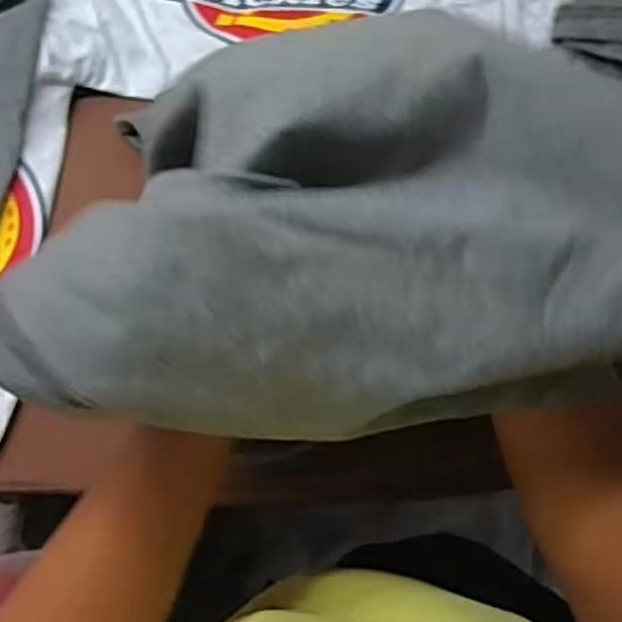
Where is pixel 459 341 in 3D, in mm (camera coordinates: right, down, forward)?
(58, 12, 302)

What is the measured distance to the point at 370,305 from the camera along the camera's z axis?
0.988 ft

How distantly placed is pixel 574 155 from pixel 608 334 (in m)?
0.077

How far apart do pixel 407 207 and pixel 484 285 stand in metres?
0.044

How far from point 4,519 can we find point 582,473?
42.4 cm

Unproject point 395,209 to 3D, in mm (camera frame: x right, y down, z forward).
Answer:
(34, -41, 311)

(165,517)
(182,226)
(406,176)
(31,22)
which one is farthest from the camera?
(31,22)

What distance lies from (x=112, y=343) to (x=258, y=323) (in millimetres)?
59

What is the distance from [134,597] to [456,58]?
0.288 meters

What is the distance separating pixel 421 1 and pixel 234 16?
173 mm

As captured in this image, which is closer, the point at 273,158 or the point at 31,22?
the point at 273,158

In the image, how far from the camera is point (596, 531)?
1.200ft

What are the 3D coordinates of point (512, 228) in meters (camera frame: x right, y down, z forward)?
(0.082, -0.034, 0.310)

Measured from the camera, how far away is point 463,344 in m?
0.302

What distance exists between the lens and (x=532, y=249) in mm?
309

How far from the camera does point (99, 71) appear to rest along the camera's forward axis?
26.61 inches

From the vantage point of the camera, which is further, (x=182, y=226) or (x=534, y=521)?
(x=534, y=521)

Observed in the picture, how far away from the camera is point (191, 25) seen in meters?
0.691

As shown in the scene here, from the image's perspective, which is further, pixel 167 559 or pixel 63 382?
pixel 167 559

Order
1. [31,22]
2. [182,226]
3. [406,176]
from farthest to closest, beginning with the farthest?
[31,22] > [406,176] > [182,226]

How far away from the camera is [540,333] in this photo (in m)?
0.302

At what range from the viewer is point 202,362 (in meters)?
0.308

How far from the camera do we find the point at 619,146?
1.043 ft
